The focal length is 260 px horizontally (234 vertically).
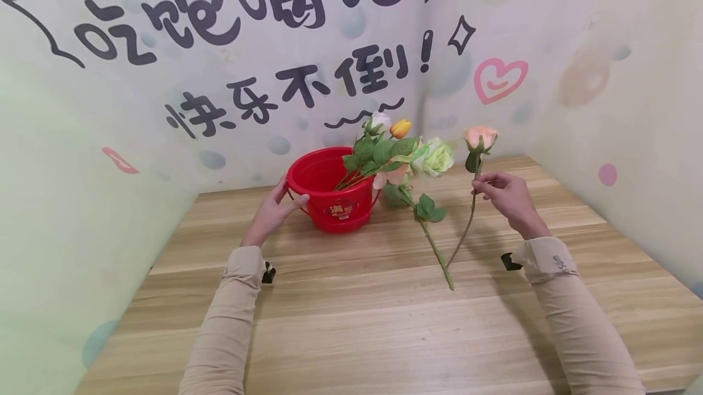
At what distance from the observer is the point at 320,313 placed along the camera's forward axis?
46.7cm

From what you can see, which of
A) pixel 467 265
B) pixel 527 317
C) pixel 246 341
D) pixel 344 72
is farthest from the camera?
pixel 344 72

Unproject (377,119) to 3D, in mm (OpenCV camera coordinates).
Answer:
(56, -193, 586)

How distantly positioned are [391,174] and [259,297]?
0.37 m

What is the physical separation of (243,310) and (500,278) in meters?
0.45

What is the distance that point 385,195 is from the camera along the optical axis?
0.68m

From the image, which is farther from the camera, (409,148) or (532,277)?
(409,148)

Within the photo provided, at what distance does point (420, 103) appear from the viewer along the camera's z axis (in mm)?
646

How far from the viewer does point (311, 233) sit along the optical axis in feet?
2.05

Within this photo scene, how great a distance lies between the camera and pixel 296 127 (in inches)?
25.83

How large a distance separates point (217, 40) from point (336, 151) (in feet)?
1.08

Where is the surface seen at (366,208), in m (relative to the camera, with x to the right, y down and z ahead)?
(0.030, 0.026, 0.563)

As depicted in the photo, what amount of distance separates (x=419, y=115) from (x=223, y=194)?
0.63 metres

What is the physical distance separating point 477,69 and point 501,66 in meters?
0.05

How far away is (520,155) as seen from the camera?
0.80 m

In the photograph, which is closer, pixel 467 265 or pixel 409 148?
pixel 409 148

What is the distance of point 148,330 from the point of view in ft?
1.51

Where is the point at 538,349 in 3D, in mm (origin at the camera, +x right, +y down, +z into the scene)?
(279, 252, 394)

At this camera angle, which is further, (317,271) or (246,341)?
(317,271)

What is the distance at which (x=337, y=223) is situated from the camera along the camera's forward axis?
571 millimetres

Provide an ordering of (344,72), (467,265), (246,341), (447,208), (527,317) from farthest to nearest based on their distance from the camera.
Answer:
(447,208) > (344,72) > (467,265) > (527,317) > (246,341)

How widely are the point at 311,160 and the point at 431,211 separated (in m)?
0.31

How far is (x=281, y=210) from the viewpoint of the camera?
0.48 m
